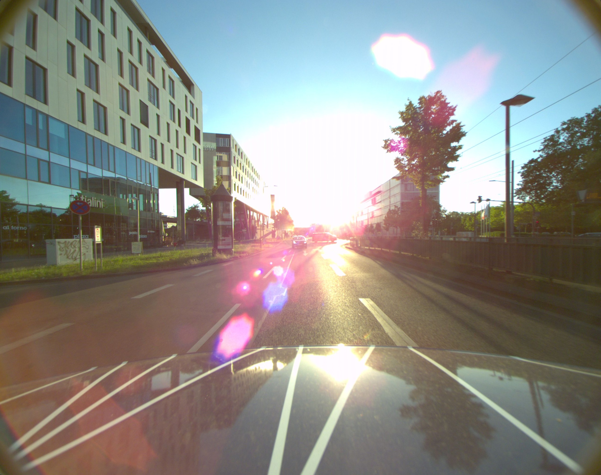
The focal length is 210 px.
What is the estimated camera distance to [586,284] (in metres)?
3.86

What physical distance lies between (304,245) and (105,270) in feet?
58.4

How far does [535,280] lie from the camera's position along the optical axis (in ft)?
15.4

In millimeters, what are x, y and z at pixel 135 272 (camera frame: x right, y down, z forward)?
(-7409, 1449, 9431)

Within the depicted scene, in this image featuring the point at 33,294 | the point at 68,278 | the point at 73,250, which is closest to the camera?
the point at 33,294

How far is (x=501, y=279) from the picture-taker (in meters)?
5.55

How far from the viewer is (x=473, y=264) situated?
645 cm

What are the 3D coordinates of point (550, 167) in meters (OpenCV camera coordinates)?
(36.19, -10.48, 30.75)

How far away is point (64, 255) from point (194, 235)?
61.9 m

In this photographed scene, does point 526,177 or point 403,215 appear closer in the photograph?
point 526,177

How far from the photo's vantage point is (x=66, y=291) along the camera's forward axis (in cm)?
677

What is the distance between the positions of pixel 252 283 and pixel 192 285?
2102 millimetres

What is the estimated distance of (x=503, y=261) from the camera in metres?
5.53

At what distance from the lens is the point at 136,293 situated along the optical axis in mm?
6474

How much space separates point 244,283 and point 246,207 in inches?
2500

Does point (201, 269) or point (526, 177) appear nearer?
point (201, 269)

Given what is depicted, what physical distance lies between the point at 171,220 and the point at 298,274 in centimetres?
6715

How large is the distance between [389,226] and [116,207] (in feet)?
251

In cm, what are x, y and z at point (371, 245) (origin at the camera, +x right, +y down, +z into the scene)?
(550, 41, 1658)

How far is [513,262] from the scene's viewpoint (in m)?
5.28

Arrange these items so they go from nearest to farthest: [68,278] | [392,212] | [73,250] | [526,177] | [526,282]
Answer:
[526,282]
[68,278]
[73,250]
[526,177]
[392,212]

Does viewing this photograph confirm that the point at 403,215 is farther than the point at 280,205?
No

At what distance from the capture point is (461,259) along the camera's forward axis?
22.9ft
